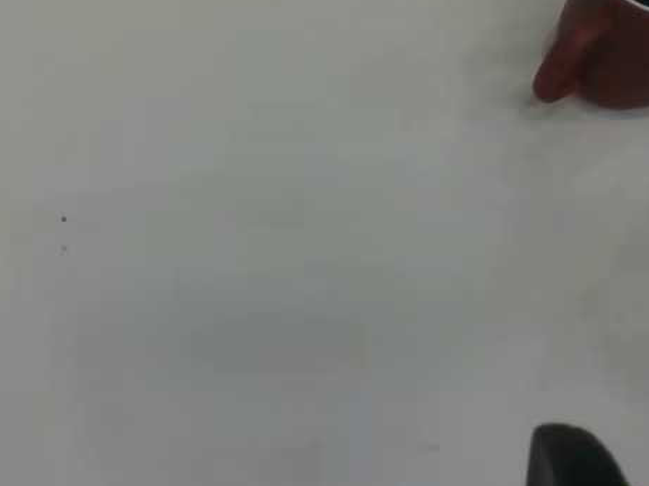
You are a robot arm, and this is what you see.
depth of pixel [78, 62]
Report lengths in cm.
59
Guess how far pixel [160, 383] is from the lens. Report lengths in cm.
48
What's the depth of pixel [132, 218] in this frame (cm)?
53
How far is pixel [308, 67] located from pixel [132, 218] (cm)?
16
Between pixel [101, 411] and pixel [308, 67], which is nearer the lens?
pixel [101, 411]
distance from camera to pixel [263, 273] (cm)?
51
